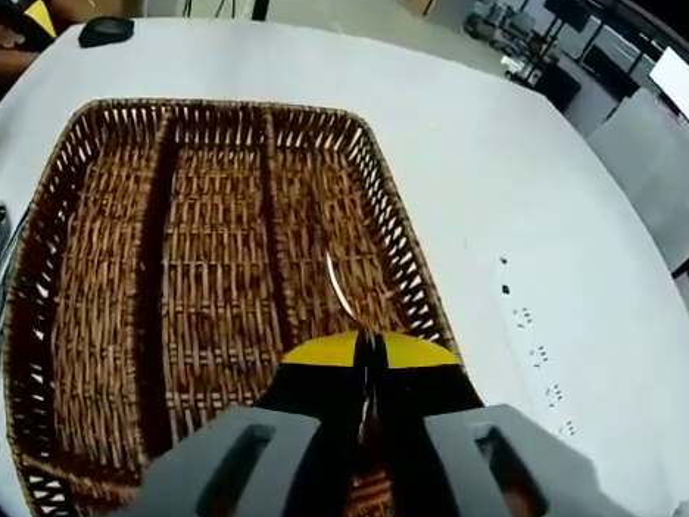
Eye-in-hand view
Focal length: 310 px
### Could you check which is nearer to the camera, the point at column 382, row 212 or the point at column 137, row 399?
the point at column 137, row 399

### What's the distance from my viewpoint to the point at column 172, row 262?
0.185 m

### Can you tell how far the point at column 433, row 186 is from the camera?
0.301 m

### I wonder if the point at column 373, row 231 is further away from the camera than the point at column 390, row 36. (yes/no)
no

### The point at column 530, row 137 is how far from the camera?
0.457 m

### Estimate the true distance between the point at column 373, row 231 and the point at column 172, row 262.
0.150 m

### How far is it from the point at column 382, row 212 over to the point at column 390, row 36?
3.084 m

